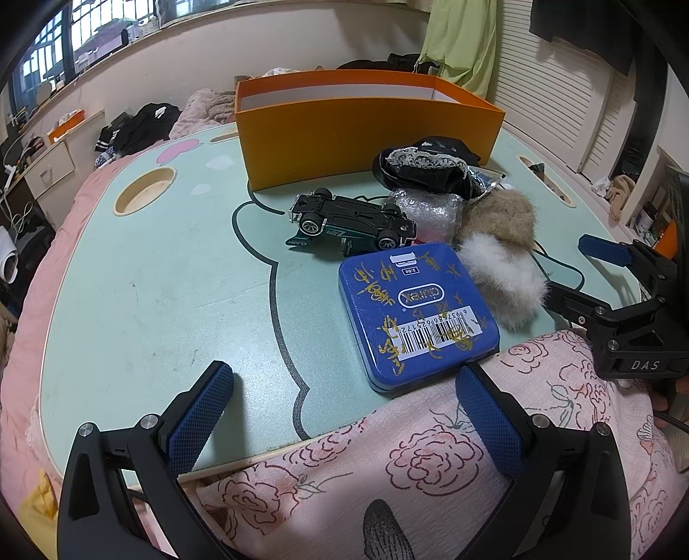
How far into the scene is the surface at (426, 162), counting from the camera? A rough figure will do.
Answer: 135 mm
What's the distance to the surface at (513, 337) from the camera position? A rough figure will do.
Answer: 126 mm
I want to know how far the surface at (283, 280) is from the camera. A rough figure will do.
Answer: 147 mm
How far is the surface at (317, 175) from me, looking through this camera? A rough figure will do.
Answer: 198 mm
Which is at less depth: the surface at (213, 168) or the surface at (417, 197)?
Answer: the surface at (417, 197)
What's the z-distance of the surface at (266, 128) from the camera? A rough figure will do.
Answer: 149 mm
